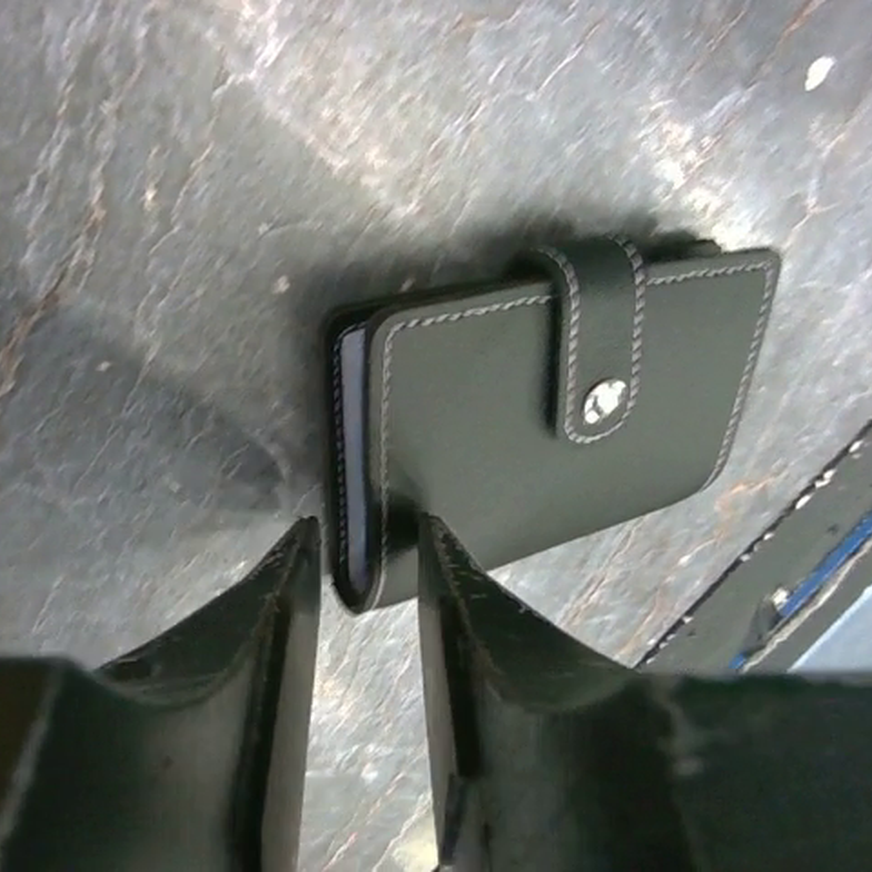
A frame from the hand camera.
How far must the end effector move forward until its tips are level with the silver stud at (605, 398)? Tell me briefly. The approach-axis offset between the TCP and the silver stud at (605, 398) is 21mm.
Lateral offset direction of the silver stud at (605, 398) relative to the TCP: left or right? Tell me briefly. To bring the tool in line with the silver stud at (605, 398), nudge it right.
In the photo, does the card holder at (540, 407) appear to the left of the hand? Reply YES or NO. NO
Along the approach direction, how far must the gripper still advance to reach the card holder at (540, 407)? Tell me briefly. Looking down the gripper's axis, the fingertips are behind the card holder at (540, 407) by 18mm.
